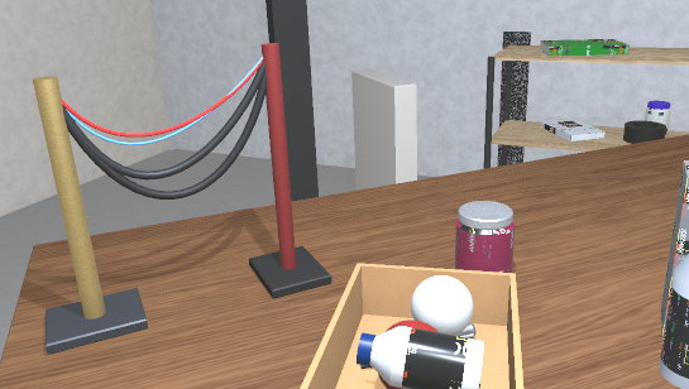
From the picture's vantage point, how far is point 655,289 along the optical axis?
82.5 centimetres

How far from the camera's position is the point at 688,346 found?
2.023ft

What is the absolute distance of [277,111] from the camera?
0.817 m

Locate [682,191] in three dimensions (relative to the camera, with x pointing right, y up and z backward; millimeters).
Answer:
(395, 4, -688)

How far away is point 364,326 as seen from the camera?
2.531 ft

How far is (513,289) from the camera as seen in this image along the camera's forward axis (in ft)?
2.291

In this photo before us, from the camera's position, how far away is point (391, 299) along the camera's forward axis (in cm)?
78.1

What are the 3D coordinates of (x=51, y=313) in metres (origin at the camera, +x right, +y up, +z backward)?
(-0.391, -0.159, -0.816)

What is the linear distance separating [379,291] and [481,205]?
200 millimetres

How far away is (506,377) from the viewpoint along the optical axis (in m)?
0.664

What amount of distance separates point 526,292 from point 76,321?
60.6cm

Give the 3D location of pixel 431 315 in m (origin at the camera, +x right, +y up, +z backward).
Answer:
(0.097, -0.133, -0.660)

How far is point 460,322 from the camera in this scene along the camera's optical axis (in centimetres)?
66.2

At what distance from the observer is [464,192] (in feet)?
3.975
